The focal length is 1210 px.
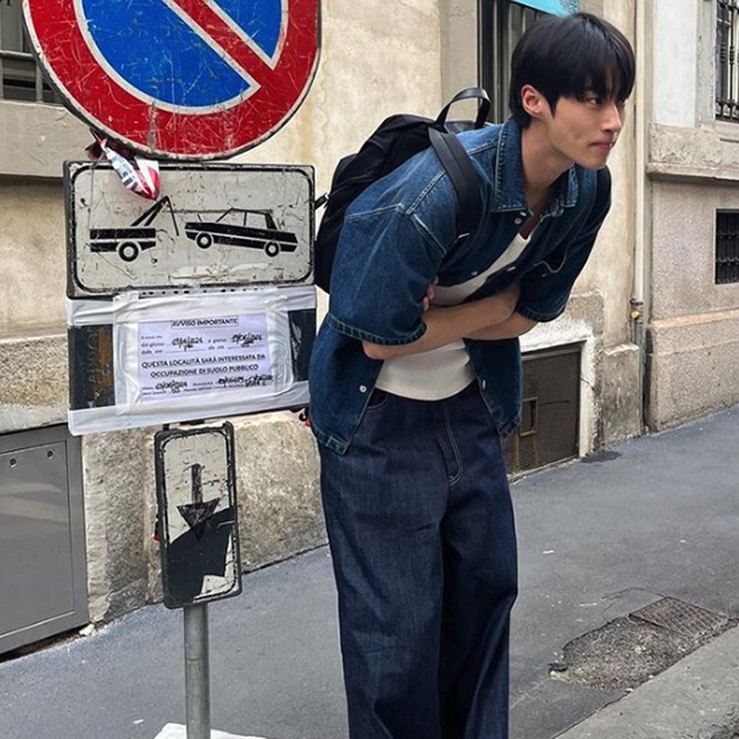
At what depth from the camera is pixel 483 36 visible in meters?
6.97

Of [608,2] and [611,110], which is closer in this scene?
[611,110]

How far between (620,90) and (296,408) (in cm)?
104

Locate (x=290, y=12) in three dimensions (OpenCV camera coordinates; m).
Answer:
(-0.17, -0.79, 2.70)

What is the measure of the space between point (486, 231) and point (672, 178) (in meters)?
6.14

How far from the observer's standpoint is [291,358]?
278 centimetres

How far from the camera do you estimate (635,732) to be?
3434 mm

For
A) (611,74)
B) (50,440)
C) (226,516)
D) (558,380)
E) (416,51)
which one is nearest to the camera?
(611,74)

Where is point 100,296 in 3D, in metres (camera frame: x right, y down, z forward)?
(-0.55, -0.15, 2.52)

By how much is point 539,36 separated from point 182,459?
3.84 feet

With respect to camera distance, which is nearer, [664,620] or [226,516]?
[226,516]

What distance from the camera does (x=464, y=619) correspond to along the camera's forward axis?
2.66 metres

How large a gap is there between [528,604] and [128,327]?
8.45 ft

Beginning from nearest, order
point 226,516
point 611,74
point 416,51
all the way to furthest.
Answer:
1. point 611,74
2. point 226,516
3. point 416,51

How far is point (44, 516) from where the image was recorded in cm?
432

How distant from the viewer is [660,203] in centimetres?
811

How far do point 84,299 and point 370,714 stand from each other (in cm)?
104

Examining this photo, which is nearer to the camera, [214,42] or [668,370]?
[214,42]

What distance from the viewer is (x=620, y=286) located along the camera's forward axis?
25.6ft

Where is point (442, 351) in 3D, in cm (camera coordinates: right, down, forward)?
(15, -4, 255)

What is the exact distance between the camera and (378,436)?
2496 millimetres

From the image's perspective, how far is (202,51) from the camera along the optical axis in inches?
101

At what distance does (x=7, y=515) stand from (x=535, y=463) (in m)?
3.59
